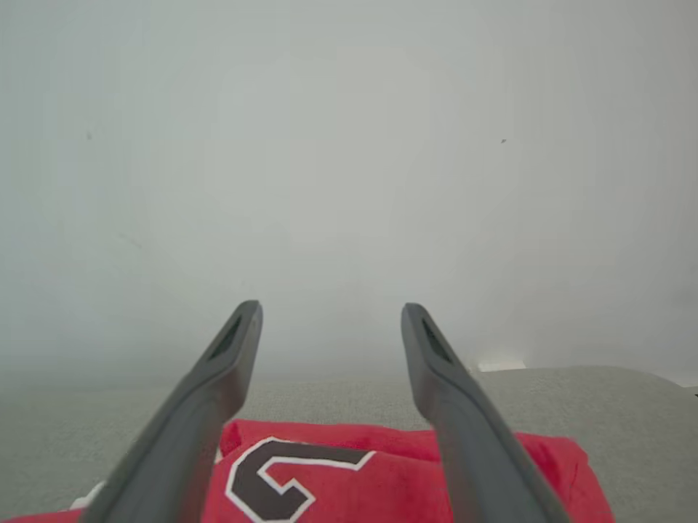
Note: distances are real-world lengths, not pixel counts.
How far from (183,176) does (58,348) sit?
1.371 feet

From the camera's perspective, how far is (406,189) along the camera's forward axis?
1.616 ft

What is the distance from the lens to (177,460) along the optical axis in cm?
6.3

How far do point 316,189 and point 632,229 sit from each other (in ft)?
1.49

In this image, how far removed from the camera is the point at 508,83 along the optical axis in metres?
0.44

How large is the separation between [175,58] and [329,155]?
0.717ft

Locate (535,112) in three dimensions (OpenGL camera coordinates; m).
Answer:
(0.230, 0.185, -0.450)

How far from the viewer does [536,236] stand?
1.718ft

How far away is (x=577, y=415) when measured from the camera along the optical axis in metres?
0.32

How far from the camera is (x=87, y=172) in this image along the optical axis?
0.47 metres

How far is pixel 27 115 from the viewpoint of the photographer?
0.44 m

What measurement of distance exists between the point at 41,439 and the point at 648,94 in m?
0.75

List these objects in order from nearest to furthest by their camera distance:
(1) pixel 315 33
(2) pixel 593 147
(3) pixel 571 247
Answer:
(1) pixel 315 33 → (2) pixel 593 147 → (3) pixel 571 247

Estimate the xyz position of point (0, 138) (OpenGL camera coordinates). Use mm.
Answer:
(-477, 169, -451)

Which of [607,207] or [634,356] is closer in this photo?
[607,207]

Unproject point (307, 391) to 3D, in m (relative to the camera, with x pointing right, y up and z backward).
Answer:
(-0.042, -0.131, -0.356)

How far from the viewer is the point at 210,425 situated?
73 mm

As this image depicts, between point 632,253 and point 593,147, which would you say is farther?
point 632,253

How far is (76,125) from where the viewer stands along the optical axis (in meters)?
0.45

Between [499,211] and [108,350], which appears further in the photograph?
[108,350]

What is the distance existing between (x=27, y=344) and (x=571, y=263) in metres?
0.92

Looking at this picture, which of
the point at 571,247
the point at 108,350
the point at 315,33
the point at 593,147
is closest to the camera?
the point at 315,33

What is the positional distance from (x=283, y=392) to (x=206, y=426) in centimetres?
30.3
